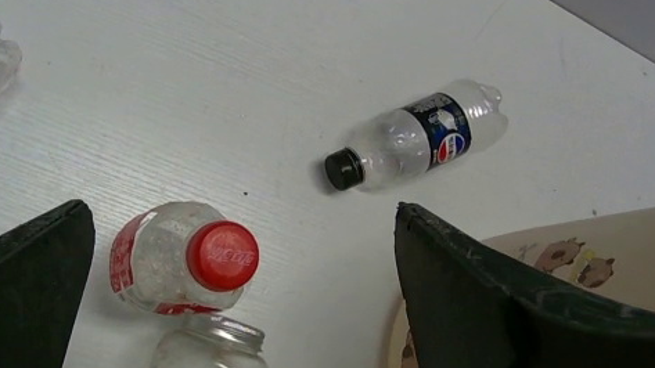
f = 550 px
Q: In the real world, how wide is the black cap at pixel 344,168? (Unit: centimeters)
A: That'd be about 2.8 centimeters.
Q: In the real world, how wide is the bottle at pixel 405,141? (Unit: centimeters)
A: That'd be about 5.3 centimeters.
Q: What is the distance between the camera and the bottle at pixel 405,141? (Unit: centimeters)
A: Maybe 41.3 centimeters.
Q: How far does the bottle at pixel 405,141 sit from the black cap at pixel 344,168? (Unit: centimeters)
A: I'd say 5.1 centimeters.
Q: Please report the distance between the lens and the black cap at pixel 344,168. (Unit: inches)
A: It's 16.2 inches away.
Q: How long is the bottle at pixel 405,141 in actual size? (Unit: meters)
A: It measures roughly 0.154 meters.
